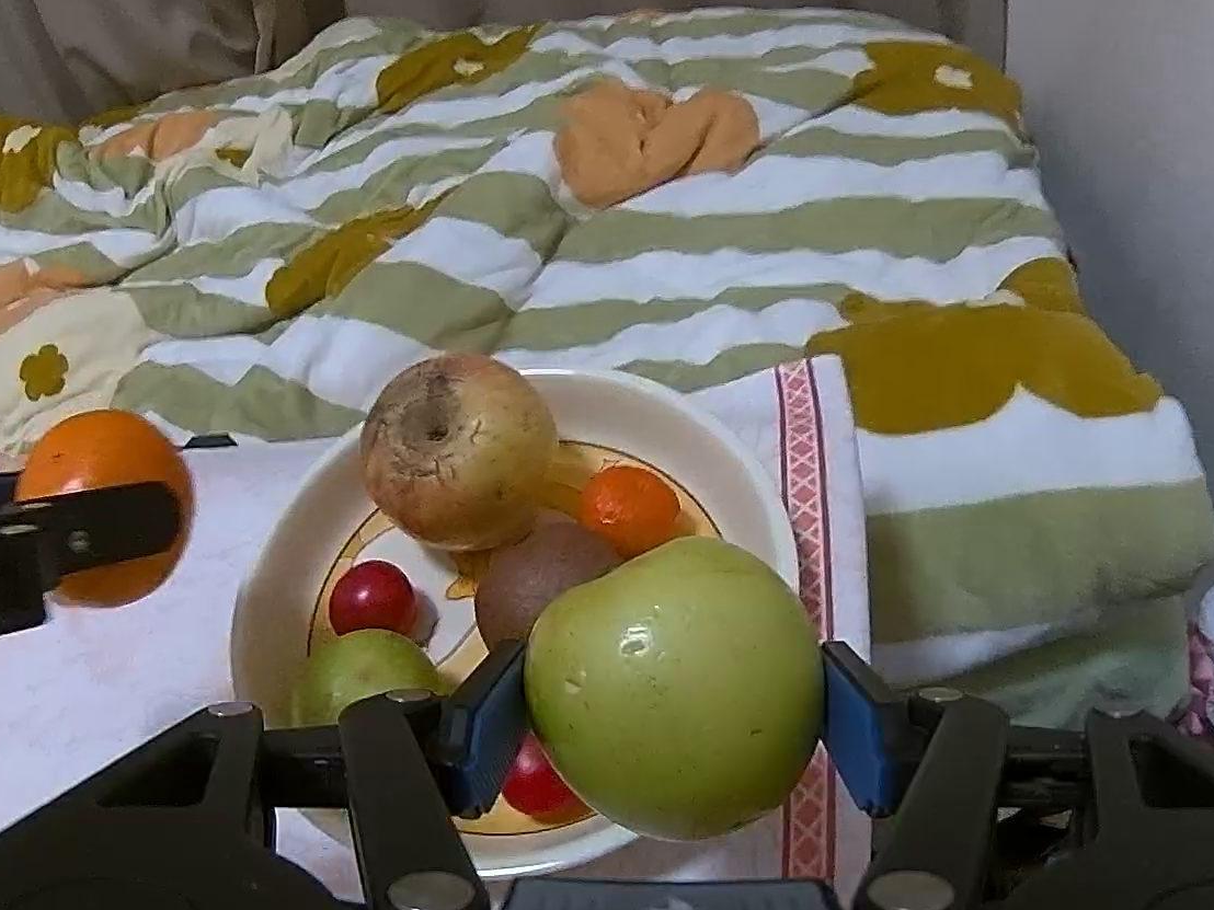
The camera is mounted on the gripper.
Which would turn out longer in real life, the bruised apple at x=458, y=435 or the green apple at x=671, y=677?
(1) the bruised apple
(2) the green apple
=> 1
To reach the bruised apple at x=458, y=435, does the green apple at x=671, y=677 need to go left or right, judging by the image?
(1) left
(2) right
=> 1
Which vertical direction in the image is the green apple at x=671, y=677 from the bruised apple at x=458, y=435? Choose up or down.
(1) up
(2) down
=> 2
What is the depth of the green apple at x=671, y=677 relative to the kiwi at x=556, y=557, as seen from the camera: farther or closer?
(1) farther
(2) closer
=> 2
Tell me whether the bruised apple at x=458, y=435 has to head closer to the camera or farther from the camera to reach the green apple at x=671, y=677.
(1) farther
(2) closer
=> 2
